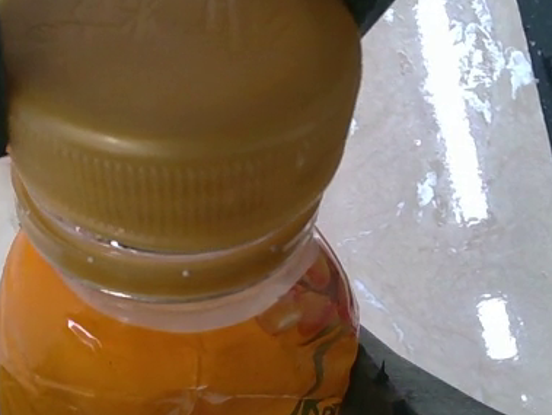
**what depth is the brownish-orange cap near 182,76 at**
5.5 cm

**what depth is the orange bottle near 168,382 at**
7.4 cm

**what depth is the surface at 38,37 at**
5.6 cm

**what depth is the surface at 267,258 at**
7.2 cm

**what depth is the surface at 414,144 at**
34.2 cm

